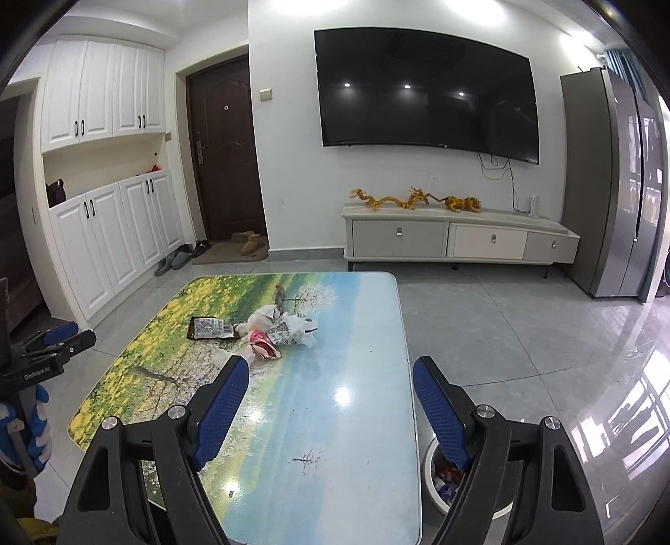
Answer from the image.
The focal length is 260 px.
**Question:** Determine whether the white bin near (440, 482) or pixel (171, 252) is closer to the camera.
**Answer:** The white bin near (440, 482)

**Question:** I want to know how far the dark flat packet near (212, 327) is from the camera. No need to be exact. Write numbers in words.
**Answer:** Forty-five centimetres

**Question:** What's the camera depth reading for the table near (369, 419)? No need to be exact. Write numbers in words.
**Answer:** Thirty centimetres

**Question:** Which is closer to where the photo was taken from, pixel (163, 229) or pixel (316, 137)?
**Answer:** Pixel (316, 137)

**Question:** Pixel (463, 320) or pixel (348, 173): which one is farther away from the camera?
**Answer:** Pixel (348, 173)

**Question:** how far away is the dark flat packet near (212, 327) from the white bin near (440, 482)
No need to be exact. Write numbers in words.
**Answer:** Sixty centimetres

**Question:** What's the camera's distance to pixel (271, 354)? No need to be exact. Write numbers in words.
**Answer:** Forty centimetres

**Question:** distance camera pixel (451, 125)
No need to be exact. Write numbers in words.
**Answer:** One hundred twenty-five centimetres

